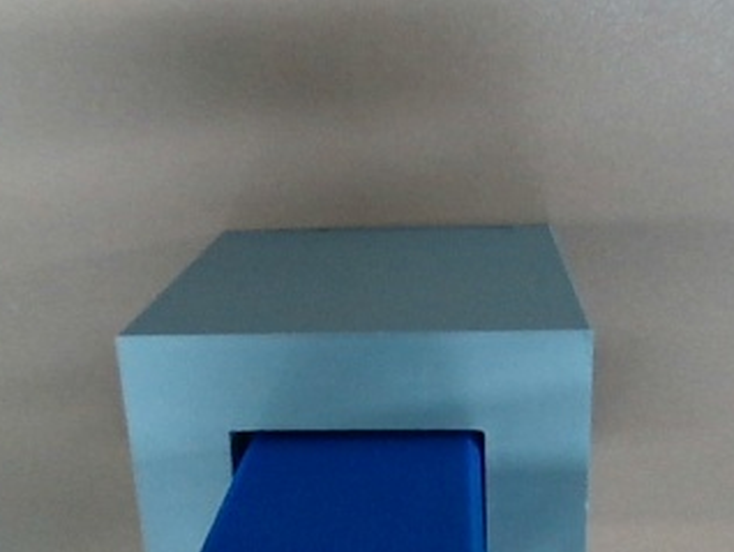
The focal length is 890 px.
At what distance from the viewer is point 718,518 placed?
0.259 m

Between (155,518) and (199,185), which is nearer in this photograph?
(155,518)

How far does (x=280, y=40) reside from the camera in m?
0.231

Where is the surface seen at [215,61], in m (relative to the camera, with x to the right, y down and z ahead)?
(-0.039, -0.056, 0.234)

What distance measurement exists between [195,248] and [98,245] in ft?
0.090

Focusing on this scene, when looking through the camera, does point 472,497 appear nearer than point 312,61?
Yes

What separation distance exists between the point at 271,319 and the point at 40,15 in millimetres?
113

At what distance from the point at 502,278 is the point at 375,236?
0.151ft

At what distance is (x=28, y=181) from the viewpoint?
0.248 m

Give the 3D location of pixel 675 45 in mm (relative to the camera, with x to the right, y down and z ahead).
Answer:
(79, -59, 222)

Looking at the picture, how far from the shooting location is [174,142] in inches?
9.50

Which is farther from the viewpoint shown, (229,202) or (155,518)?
(229,202)

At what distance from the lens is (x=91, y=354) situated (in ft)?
0.858

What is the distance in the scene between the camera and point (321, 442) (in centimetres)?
17.6

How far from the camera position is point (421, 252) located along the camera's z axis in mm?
221

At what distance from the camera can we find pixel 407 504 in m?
0.155

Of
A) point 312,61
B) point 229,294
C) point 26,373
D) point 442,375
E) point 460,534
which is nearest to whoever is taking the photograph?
point 460,534

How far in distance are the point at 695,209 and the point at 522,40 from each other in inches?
2.55

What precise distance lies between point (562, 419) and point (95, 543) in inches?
6.71

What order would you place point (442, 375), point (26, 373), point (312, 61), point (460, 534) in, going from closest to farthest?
point (460, 534), point (442, 375), point (312, 61), point (26, 373)

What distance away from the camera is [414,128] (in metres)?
0.234

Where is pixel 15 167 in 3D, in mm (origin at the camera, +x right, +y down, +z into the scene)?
(-96, -30, 247)

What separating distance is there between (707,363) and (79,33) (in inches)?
7.58
